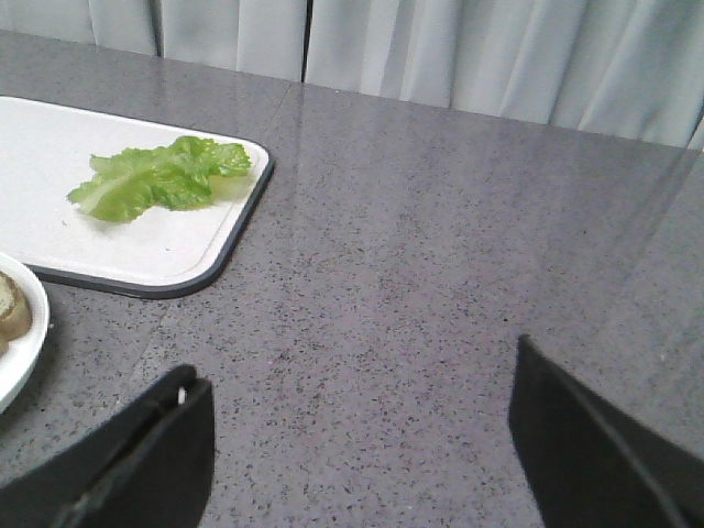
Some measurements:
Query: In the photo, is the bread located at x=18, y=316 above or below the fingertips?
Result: above
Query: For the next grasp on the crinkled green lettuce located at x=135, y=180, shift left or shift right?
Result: left
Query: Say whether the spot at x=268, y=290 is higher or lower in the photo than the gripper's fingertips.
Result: higher
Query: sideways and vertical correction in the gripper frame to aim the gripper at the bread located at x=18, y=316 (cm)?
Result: 19.4 centimetres to the left / 7.4 centimetres down
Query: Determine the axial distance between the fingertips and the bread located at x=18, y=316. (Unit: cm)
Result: about 18.2 centimetres
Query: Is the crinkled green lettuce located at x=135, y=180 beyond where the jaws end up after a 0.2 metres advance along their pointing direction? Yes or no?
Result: yes
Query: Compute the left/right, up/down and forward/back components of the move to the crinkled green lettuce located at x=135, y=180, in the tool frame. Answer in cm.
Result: 17.8 centimetres to the left / 3.0 centimetres down / 33.4 centimetres forward
